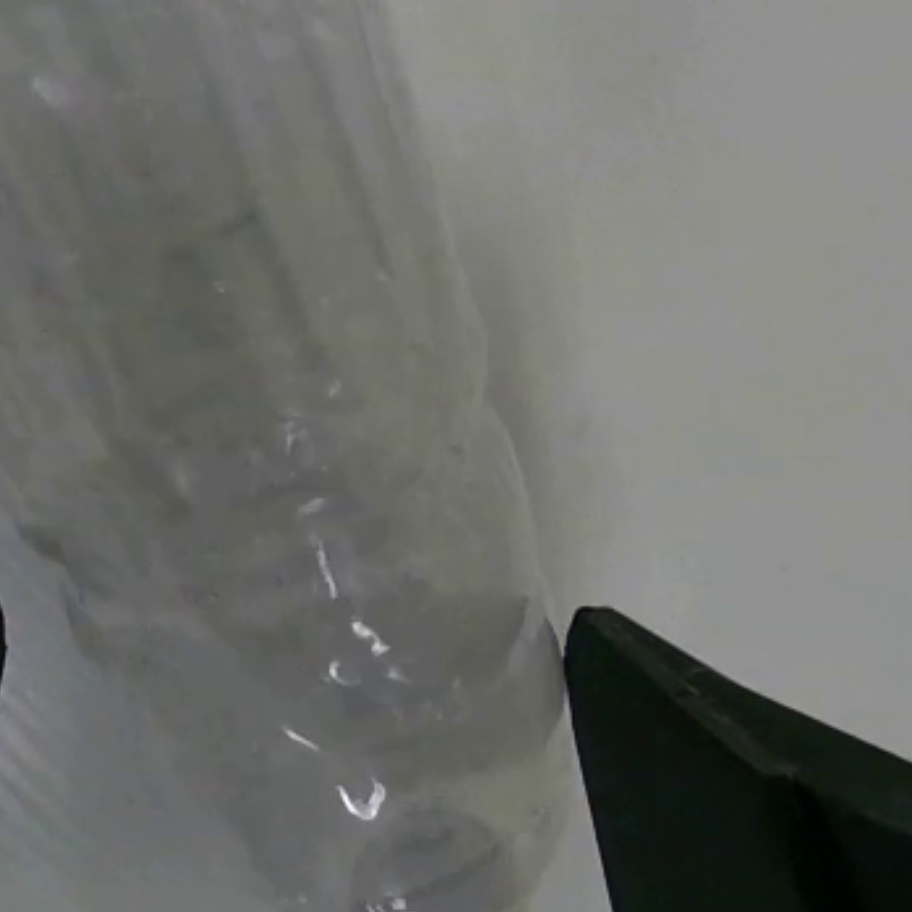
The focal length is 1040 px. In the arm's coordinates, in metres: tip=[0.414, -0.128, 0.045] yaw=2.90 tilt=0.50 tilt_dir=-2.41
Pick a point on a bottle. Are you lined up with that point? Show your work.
Bottle: at (104, 96)
Going straight down, the gripper lands at: (234, 534)
Error right in the picture ≈ -0.016 m
Error up in the picture ≈ 0.068 m
Picture right, in the arm's axes = (cos(yaw), sin(yaw)) = (cos(2.90), sin(2.90)) = (-0.971, 0.239)
Picture up, in the arm's axes = (-sin(yaw), cos(yaw)) = (-0.239, -0.971)
Move = error right * picture right + error up * picture up = -0.016 * (-0.971, 0.239) + 0.068 * (-0.239, -0.971) = (-0.001, -0.070) m
Target = tip + move = (0.414, -0.128) + (-0.001, -0.070) = (0.413, -0.198) m
Length of the move = sqrt((-0.001)^2 + (-0.070)^2) = 0.070 m
Lined up (within 0.02 m)? 0.070 >= 0.02, so no
